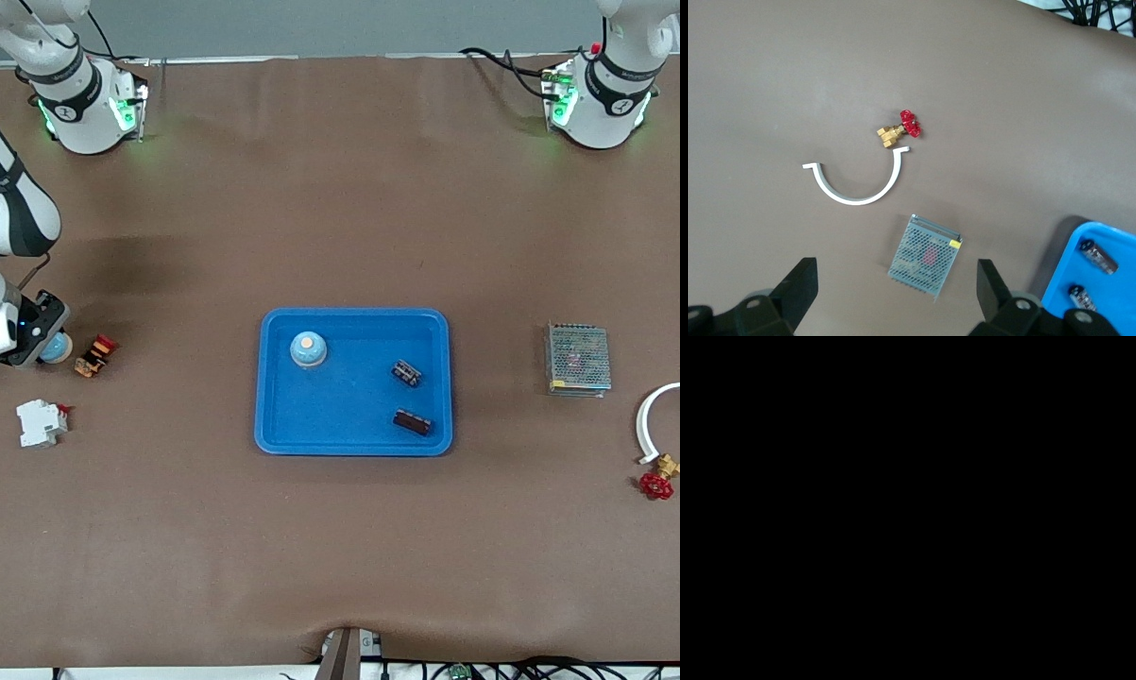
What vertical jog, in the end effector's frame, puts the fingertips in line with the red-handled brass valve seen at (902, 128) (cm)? Shift 10.9 cm up to line up.
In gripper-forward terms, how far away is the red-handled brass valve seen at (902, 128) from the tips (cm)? Roughly 32.3 cm.
